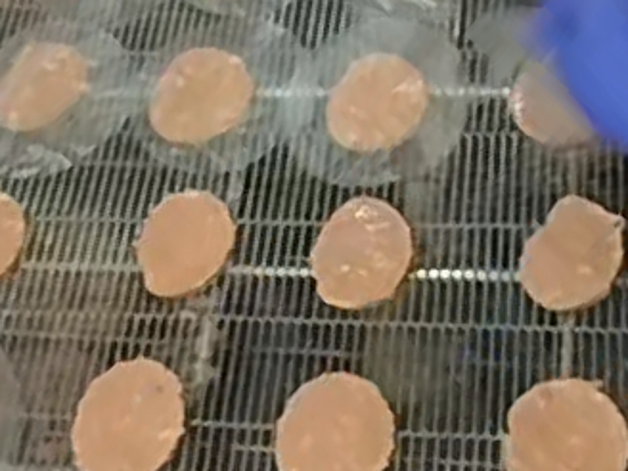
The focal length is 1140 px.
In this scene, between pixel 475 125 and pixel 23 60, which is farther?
pixel 23 60

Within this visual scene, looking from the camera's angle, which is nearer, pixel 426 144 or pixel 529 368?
pixel 529 368

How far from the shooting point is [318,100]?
75.4 cm

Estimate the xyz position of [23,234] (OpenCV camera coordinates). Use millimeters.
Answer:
(-187, -1, 761)

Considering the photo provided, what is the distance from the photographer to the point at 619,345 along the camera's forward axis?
0.633 metres

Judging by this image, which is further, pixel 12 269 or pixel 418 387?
pixel 12 269

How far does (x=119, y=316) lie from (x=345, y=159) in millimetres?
170

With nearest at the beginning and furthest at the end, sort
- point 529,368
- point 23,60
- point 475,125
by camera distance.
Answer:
point 529,368 < point 475,125 < point 23,60

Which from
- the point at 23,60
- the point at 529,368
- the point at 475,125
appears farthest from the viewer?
the point at 23,60

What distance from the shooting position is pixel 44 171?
77.9 centimetres

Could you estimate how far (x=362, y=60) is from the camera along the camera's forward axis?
0.754 meters

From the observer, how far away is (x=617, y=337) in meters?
0.635

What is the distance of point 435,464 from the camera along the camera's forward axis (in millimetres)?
632

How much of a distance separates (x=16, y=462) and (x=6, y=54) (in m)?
0.299

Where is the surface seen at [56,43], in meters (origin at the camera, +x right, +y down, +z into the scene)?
(-0.182, -0.137, 0.822)

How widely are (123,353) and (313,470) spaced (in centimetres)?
14.4

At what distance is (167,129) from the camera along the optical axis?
77.3 centimetres

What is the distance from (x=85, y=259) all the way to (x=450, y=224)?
0.766 ft

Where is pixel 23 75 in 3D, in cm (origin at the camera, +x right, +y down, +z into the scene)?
(-20.2, -11.3, 81.6)

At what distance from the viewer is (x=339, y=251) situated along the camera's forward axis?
2.293 ft

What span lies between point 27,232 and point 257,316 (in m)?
0.171

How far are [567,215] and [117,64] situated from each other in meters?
0.334

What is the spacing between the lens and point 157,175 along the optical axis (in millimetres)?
759
